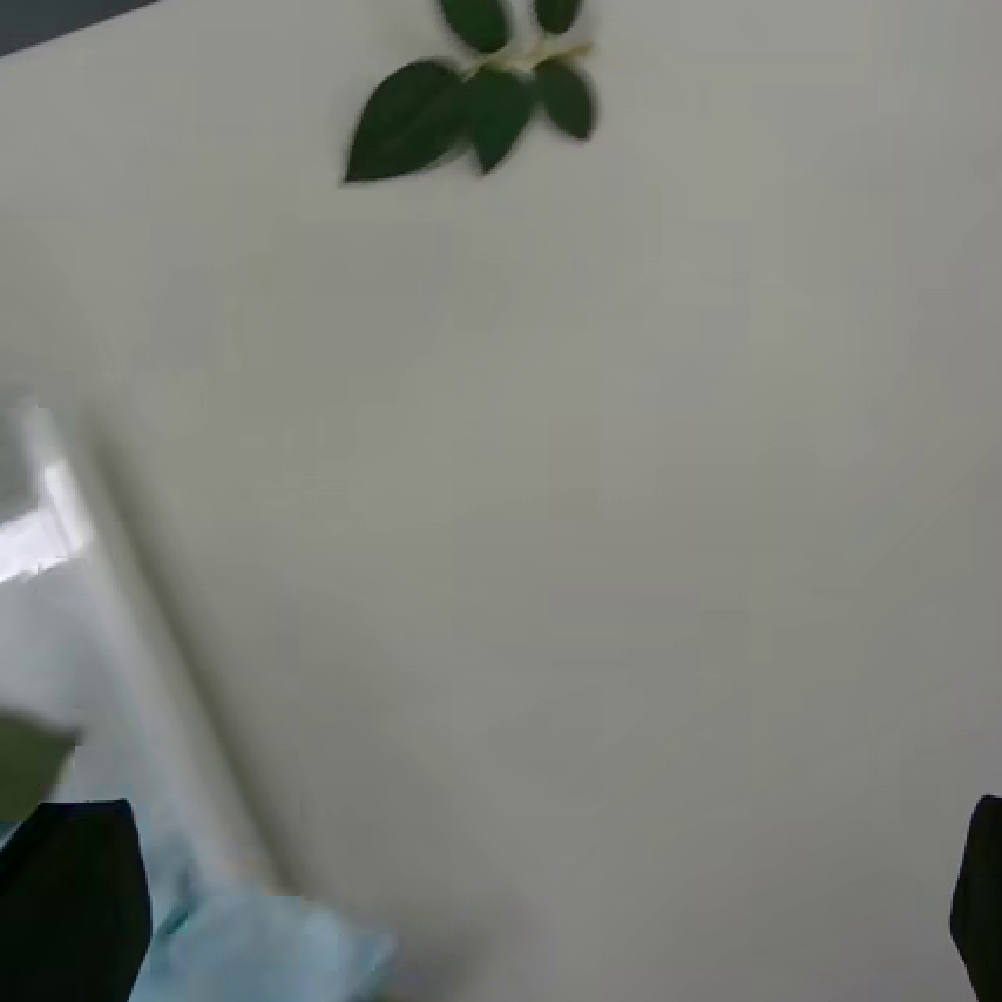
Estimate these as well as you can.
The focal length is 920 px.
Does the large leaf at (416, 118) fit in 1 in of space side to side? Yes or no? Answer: no
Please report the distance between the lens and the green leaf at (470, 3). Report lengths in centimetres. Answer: Estimated at 44.8 cm.
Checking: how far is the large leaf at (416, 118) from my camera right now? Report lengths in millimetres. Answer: Around 436 mm.
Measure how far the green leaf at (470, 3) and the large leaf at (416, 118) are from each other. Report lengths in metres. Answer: That's roughly 0.066 m.
